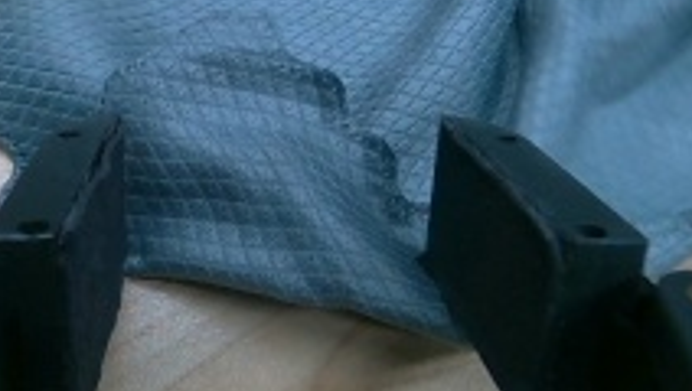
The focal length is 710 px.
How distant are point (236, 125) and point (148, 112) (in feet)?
0.04

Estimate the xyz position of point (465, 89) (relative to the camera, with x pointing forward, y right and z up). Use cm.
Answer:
(11.7, 1.8, 1.7)

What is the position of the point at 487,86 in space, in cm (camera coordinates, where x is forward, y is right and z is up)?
(12.1, 2.3, 1.8)

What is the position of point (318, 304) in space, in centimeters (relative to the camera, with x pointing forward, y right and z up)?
(9.9, -0.4, -1.5)

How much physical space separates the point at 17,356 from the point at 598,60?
0.10 metres

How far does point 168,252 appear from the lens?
0.305 feet

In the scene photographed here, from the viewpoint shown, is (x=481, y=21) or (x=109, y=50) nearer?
(x=109, y=50)

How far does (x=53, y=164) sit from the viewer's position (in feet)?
0.25

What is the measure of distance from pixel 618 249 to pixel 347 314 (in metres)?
0.04

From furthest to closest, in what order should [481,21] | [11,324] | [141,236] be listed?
[481,21] > [141,236] > [11,324]

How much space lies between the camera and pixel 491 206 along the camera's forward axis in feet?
0.27

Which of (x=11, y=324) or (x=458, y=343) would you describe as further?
(x=458, y=343)

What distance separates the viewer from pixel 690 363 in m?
0.07

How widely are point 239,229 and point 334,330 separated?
2.2cm

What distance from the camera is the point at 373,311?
9.9 centimetres

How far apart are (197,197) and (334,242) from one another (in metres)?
0.02

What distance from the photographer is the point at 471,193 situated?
0.287ft

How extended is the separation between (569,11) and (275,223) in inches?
2.64

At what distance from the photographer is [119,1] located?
10.8 cm

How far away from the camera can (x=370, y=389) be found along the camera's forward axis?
0.11 m

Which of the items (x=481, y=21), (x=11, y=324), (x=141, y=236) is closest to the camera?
(x=11, y=324)

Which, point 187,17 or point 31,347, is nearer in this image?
point 31,347

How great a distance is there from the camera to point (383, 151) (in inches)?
4.14
